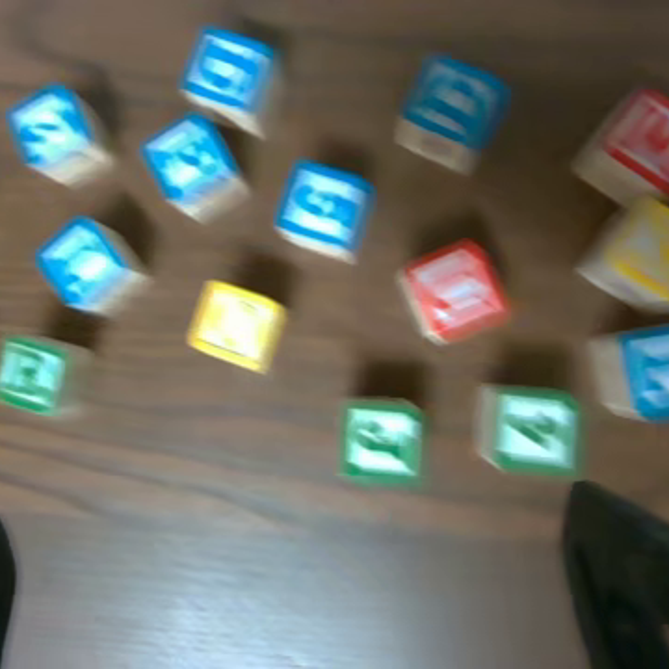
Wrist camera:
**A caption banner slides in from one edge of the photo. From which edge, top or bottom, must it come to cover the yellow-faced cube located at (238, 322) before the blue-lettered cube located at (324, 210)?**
bottom

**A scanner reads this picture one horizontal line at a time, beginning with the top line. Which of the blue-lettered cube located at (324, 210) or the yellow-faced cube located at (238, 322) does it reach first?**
the blue-lettered cube

